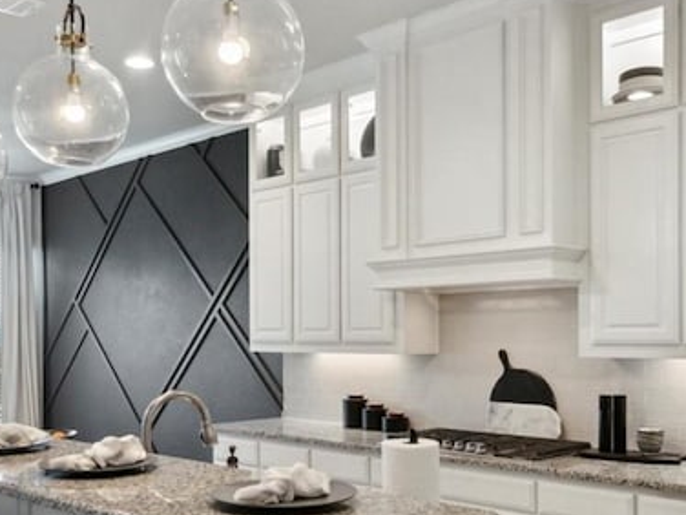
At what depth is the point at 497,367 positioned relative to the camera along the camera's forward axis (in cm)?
422

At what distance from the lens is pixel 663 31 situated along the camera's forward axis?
11.5ft

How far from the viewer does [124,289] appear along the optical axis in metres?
6.65

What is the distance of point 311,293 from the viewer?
4.74 m

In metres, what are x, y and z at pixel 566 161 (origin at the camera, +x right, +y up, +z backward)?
(0.95, 0.41, -3.56)

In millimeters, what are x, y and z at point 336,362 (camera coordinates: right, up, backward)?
(-40, -648, -4985)

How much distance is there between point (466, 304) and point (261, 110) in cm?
260

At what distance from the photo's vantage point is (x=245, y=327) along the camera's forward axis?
557cm

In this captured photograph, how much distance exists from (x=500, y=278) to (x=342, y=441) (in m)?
1.22

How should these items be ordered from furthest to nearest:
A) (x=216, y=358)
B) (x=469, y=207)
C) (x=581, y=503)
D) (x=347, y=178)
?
(x=216, y=358)
(x=347, y=178)
(x=469, y=207)
(x=581, y=503)

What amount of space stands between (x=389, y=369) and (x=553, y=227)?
1.58 meters

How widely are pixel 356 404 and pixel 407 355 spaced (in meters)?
0.46

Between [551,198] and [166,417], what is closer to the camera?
[551,198]

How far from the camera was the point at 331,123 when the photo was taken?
4728 millimetres

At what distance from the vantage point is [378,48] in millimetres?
4199

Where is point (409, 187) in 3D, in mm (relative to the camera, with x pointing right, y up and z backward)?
(327, 344, -4069)

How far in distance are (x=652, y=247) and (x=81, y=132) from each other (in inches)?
90.7

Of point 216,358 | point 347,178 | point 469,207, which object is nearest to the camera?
point 469,207

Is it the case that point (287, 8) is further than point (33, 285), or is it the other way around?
point (33, 285)

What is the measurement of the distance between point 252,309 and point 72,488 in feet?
9.90

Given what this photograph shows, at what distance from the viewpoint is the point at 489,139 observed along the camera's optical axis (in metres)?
3.75

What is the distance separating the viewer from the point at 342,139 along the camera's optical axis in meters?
4.63

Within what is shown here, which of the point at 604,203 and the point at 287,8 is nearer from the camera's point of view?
the point at 287,8
